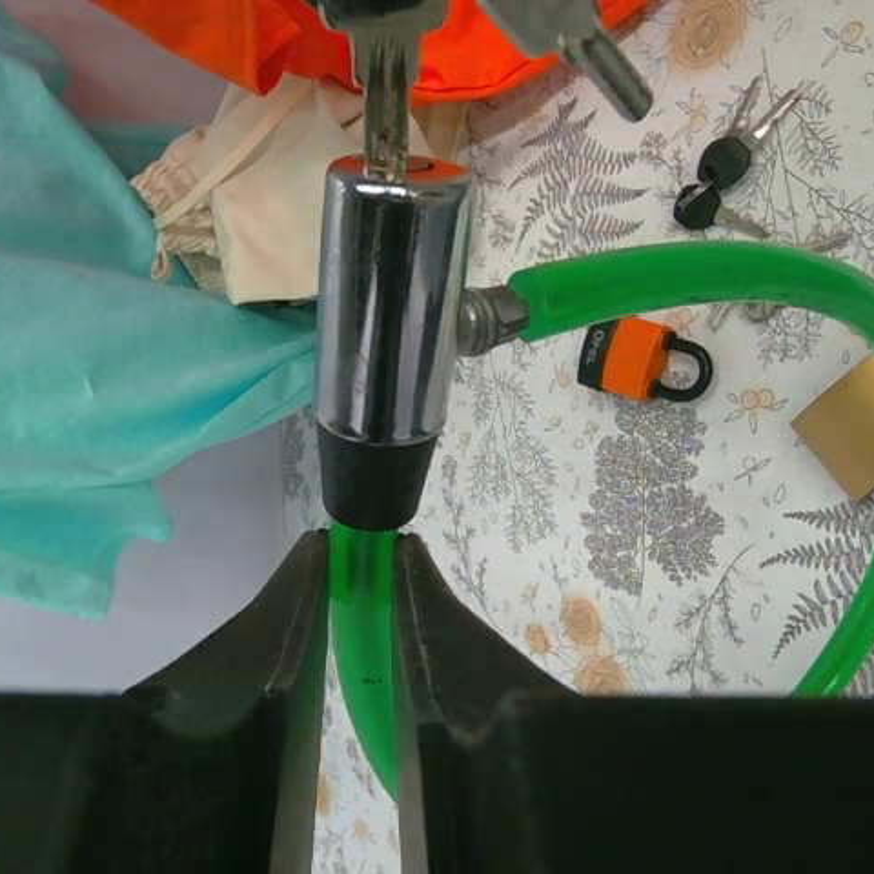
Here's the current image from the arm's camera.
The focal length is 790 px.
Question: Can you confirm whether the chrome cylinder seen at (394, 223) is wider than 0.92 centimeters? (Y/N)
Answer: Y

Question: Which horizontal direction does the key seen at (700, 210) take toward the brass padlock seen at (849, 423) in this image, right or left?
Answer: right

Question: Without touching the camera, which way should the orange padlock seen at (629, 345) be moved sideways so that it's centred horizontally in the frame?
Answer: left

